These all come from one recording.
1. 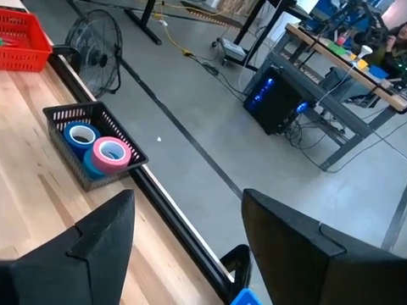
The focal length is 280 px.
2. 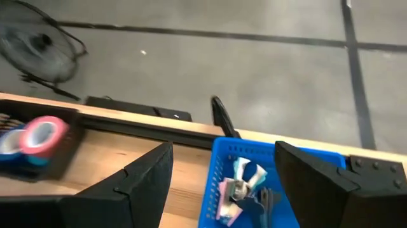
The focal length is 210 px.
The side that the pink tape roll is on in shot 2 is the left.
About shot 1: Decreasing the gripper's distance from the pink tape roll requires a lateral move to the left.
